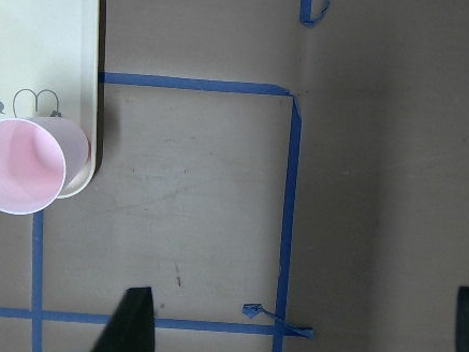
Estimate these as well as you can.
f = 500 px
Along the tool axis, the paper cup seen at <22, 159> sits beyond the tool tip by 28 centimetres.
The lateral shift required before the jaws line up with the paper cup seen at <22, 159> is 24 centimetres to the left.
